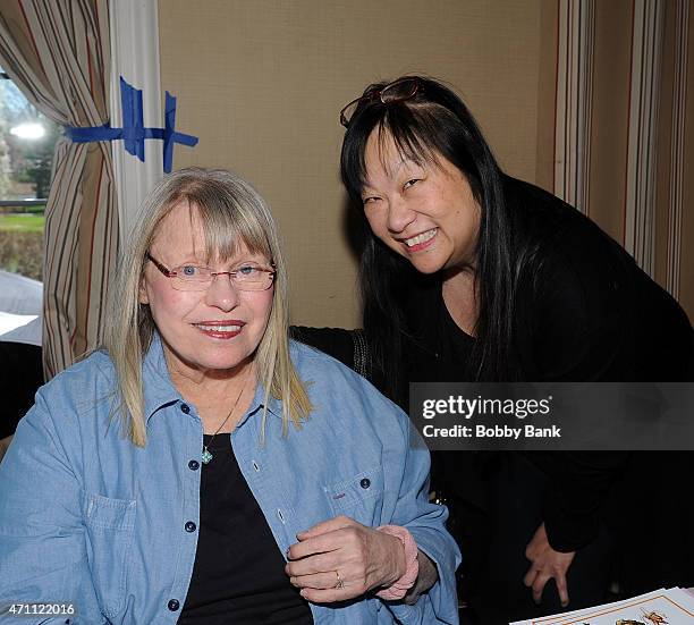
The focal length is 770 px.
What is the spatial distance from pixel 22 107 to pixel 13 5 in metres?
0.71

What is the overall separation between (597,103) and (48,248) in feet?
7.46

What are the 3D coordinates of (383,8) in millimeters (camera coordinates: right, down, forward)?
(142, -1171, 2984)

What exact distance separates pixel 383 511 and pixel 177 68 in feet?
6.21

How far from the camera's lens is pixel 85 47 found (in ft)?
8.91

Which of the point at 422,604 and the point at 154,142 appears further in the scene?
the point at 154,142

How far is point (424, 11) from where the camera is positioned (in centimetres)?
304

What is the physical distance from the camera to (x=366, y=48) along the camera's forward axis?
9.78 ft

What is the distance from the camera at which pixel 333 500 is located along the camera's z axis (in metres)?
1.53

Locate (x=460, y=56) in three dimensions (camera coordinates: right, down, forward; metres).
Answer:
(0.46, -1.03, 3.11)

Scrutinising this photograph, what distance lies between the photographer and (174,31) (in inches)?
109

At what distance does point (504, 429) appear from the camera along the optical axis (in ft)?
6.36

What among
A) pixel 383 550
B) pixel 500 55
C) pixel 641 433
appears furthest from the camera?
pixel 500 55

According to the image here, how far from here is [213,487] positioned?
4.84ft

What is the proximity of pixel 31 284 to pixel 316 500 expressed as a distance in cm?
244

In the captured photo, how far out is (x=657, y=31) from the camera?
3.24 metres

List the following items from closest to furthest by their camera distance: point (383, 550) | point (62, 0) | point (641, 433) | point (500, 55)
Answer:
1. point (383, 550)
2. point (641, 433)
3. point (62, 0)
4. point (500, 55)

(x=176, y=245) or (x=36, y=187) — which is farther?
(x=36, y=187)

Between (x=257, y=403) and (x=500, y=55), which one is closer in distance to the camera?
(x=257, y=403)

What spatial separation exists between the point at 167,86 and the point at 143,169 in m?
0.31

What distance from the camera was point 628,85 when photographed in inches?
129

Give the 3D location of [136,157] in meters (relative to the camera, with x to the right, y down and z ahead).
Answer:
(-0.76, -0.56, 2.80)

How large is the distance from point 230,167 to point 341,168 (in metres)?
1.24
